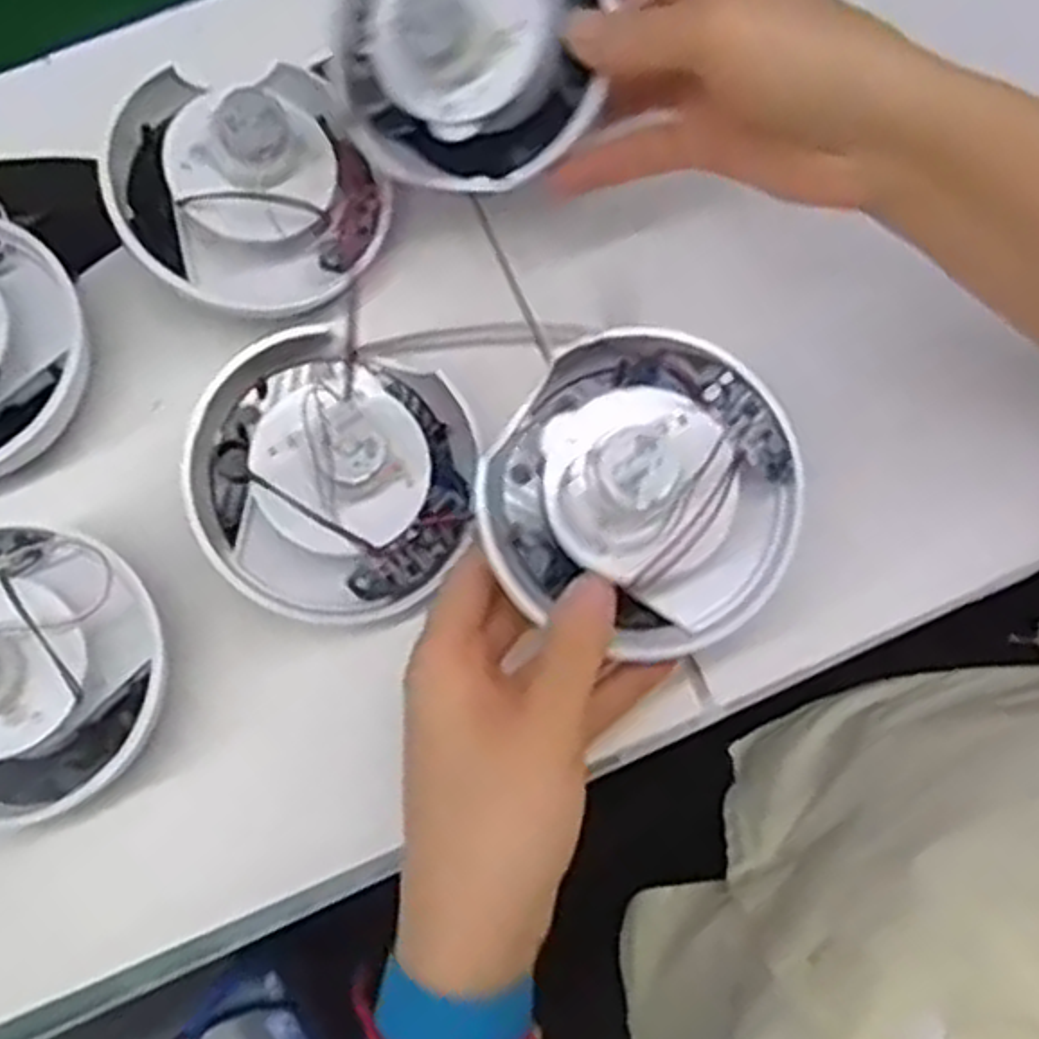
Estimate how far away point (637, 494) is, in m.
0.36
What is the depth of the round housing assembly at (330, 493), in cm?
42.5
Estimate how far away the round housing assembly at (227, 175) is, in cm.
45.8
